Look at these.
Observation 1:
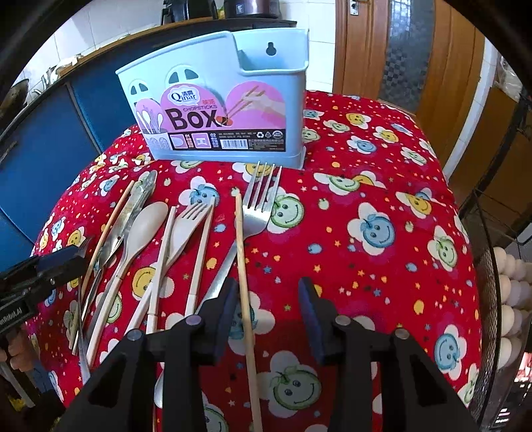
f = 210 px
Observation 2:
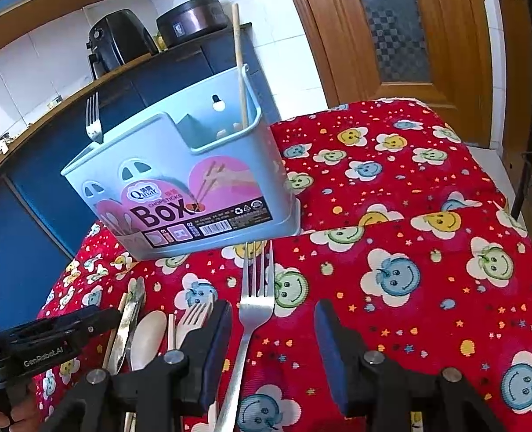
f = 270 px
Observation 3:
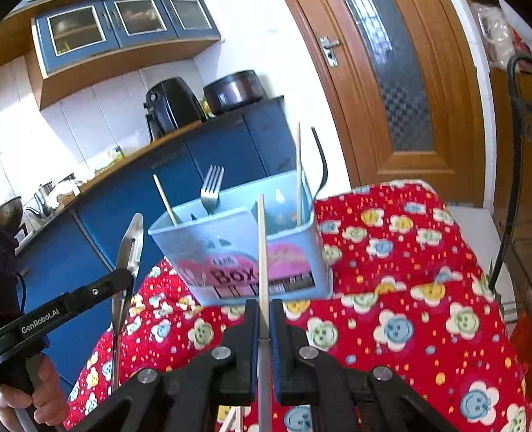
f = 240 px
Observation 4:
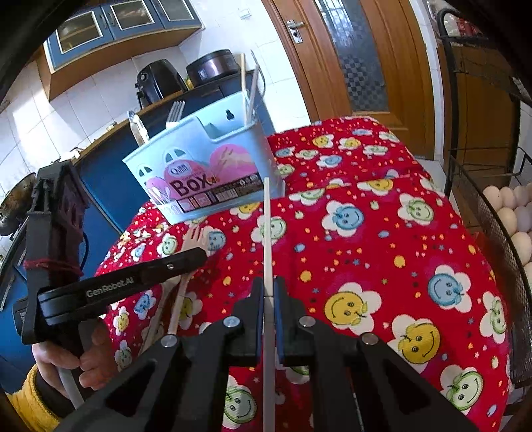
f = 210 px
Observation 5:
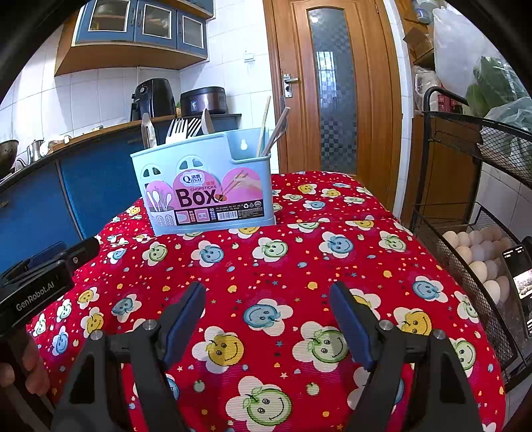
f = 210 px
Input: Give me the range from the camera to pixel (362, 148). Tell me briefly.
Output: 118.1 cm or so.
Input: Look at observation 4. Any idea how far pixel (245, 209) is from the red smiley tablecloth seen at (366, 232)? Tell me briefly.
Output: 13.5 cm or so.
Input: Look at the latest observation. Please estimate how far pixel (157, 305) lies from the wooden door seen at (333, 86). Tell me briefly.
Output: The distance is about 143.4 cm.
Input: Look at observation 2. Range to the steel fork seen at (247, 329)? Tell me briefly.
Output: Looks like 16.8 cm.
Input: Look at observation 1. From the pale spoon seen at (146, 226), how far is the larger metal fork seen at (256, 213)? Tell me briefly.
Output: That's roughly 9.4 cm.
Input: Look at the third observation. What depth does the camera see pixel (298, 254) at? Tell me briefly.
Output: It's about 23.6 cm away.
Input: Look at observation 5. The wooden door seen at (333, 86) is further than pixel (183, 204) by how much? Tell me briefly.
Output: Something like 78.2 cm.
